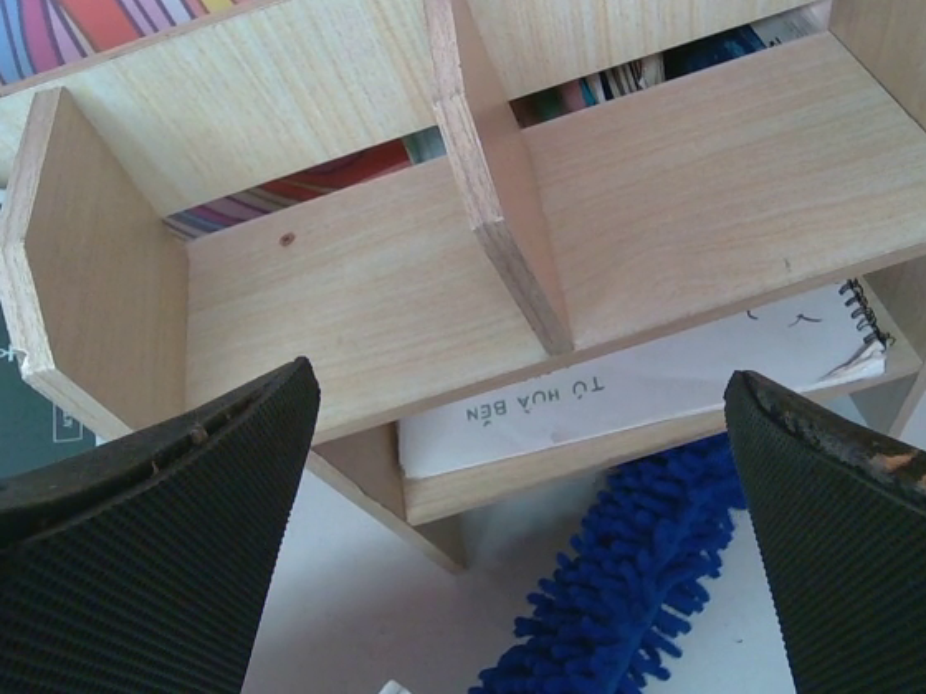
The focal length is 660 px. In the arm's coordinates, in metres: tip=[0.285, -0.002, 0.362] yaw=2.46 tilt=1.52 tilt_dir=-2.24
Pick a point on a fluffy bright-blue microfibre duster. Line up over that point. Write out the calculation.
Fluffy bright-blue microfibre duster: at (645, 579)
Where the gripper would land: (639, 620)
Offset right in the picture ≈ 0.006 m
Offset up in the picture ≈ 0.021 m
Picture right, in the arm's axes = (cos(yaw), sin(yaw)) = (cos(2.46), sin(2.46)) = (-0.777, 0.630)
Picture up, in the arm's axes = (-sin(yaw), cos(yaw)) = (-0.630, -0.777)
Move = offset right × picture right + offset up × picture up = 0.006 × (-0.777, 0.630) + 0.021 × (-0.630, -0.777) = (-0.018, -0.013) m
Target = tip + move = (0.285, -0.002) + (-0.018, -0.013) = (0.267, -0.015) m
Length of the move = √((-0.018)² + (-0.013)²) = 0.022 m
Already lined up (within 0.02 m)? 0.022 ≥ 0.02, so no
